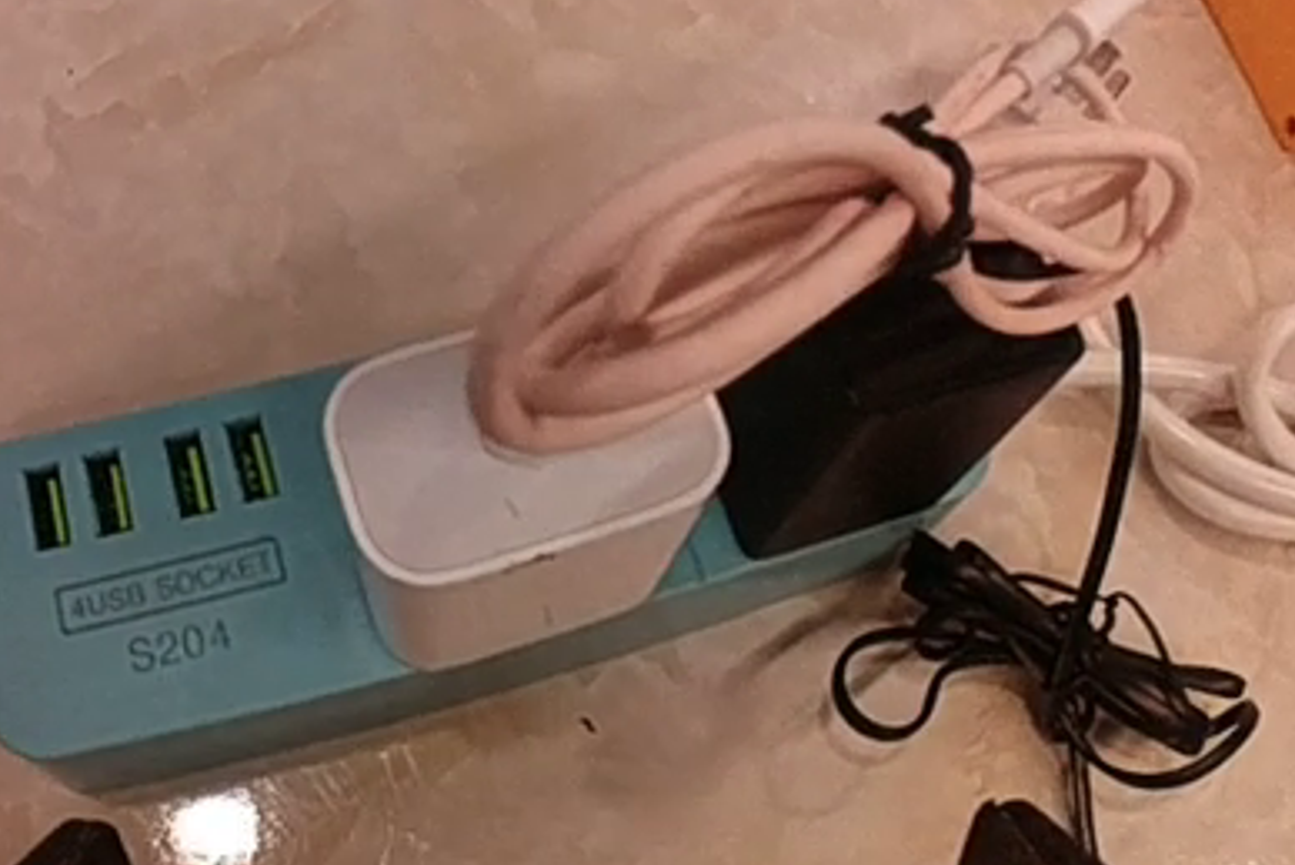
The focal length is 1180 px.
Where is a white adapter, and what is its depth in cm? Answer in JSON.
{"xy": [495, 552], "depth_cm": 12.2}
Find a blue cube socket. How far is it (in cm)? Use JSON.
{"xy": [168, 619], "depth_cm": 15.2}
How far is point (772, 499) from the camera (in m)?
0.153
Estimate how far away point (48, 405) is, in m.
0.198
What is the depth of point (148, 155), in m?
0.229
